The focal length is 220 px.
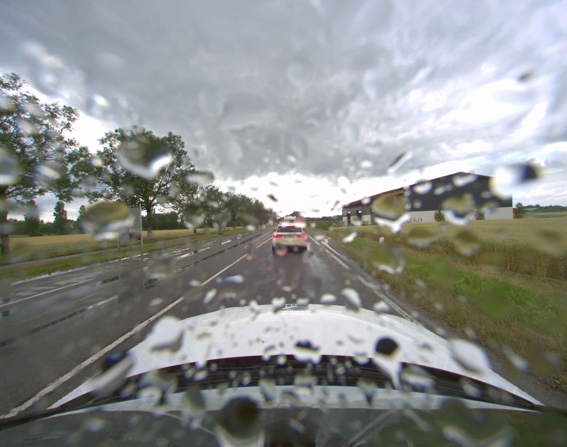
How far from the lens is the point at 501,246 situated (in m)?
7.33

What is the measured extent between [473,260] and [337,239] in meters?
9.55

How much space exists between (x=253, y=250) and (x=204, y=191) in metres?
29.1

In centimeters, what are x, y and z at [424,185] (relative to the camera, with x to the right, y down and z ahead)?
(2908, -786, 4477)

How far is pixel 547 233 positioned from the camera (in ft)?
28.8

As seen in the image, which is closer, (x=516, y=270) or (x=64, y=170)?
(x=516, y=270)

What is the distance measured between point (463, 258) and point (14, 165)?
24.5 meters

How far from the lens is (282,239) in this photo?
35.3 feet

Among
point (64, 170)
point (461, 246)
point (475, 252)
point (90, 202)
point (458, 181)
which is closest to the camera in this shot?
point (475, 252)

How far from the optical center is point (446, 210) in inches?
1763

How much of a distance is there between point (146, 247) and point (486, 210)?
59.4m

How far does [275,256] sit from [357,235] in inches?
614

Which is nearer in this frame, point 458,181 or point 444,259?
point 444,259

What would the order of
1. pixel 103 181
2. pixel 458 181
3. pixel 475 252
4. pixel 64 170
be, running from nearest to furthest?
1. pixel 475 252
2. pixel 64 170
3. pixel 103 181
4. pixel 458 181

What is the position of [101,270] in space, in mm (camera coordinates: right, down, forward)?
(-7029, 1808, 8712)

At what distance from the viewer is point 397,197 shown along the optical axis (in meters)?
48.9

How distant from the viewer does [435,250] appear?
10.7 meters

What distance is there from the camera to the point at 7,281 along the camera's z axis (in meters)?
8.05

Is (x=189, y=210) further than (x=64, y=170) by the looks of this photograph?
Yes

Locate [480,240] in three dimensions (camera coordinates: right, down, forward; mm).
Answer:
(7630, 646, 8397)

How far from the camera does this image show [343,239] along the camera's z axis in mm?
16188

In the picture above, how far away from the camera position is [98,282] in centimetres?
688

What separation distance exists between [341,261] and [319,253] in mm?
2368
